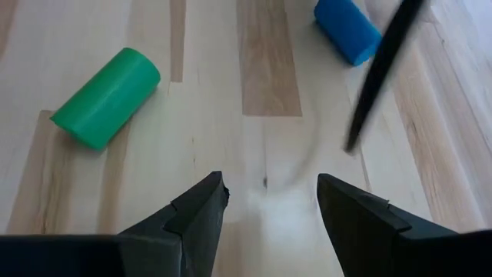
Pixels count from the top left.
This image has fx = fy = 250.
Input: Where is the blue cylinder block at (x=346, y=28) relative to the green cylinder block at (x=108, y=97) in the image, left or right?
A. right
B. left
Output: A
Input: On the screen, to get to the green cylinder block at (x=108, y=97), which vertical direction does the blue cylinder block at (x=346, y=28) need to take?
A. up
B. down
Output: B
